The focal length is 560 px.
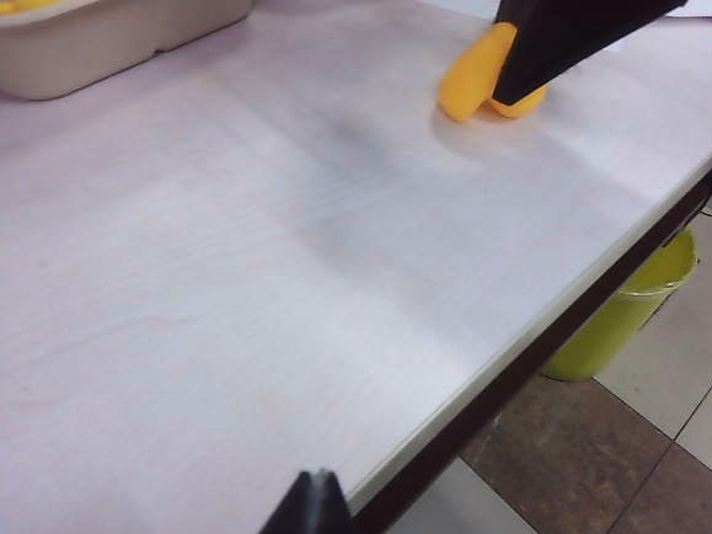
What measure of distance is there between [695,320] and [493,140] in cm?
102.7

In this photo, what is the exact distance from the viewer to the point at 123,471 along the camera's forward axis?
16.5 cm

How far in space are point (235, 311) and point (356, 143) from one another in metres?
0.107

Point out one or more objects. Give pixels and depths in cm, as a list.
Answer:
- green bin [628,309]: 82.2 cm

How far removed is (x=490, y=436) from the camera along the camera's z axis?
36.27 inches

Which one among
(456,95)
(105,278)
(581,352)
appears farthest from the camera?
(581,352)

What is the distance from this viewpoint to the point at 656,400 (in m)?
0.969

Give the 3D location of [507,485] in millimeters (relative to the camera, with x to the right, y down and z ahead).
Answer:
(237, 341, 869)

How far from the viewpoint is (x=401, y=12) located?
1.143ft

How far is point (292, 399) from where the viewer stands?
0.181m

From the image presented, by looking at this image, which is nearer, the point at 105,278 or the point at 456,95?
the point at 105,278

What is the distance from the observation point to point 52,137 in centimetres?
25.8

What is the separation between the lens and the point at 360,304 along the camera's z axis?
0.206 metres

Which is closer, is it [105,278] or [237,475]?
[237,475]

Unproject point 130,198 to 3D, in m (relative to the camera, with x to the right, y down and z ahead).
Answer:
(-0.093, -0.028, 0.235)

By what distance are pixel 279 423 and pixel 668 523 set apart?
0.895 m

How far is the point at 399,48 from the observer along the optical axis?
0.321 metres

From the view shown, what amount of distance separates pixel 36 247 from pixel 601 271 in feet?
0.743
